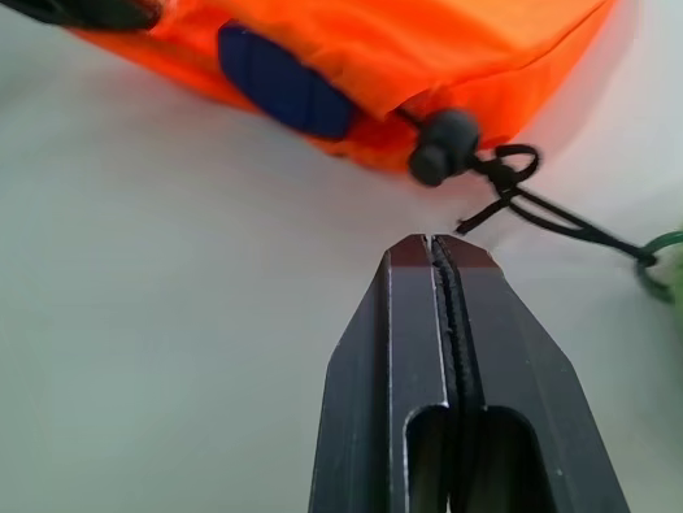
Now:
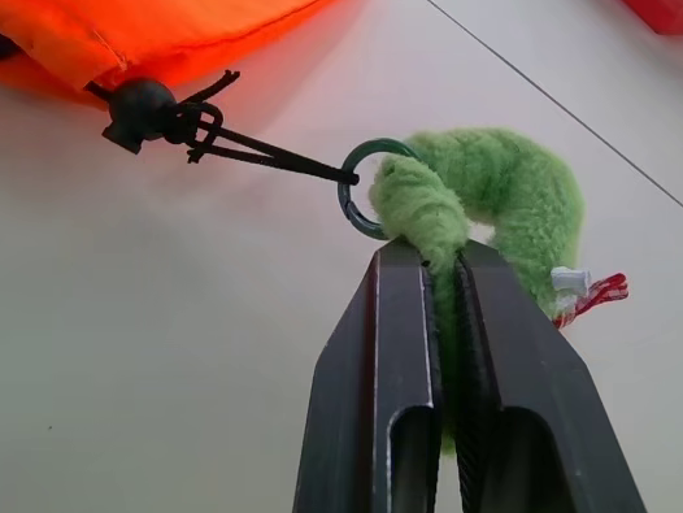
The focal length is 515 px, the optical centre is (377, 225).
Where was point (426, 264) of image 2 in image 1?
on the gripper
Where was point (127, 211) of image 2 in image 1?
hidden
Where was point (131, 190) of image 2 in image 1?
hidden
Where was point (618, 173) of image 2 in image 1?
out of view
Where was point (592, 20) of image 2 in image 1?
out of view
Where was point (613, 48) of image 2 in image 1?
out of view
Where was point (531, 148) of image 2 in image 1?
out of view
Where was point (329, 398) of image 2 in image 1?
on the gripper
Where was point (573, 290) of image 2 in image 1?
out of view
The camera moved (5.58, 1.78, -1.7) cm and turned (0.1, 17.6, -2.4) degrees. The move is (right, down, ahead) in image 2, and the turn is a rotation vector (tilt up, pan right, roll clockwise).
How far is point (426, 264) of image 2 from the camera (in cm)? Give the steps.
Same point in image 1: it moves with the camera, so can't triangulate
Depth ≈ 8.3 cm
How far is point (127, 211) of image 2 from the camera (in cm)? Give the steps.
Same point in image 1: hidden, so can't triangulate
Depth ≈ 15.0 cm
